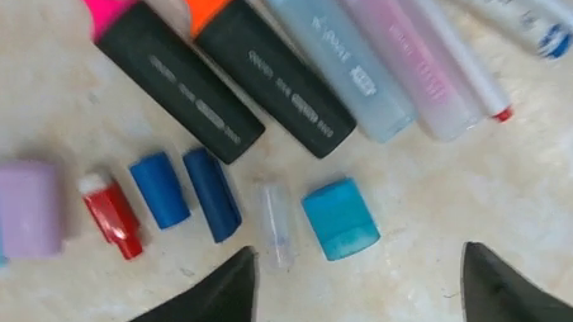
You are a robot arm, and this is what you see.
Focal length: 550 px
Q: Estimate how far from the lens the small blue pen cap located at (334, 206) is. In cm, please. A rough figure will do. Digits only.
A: 24
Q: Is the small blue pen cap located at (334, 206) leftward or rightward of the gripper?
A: left
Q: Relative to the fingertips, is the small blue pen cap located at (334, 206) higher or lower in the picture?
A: higher
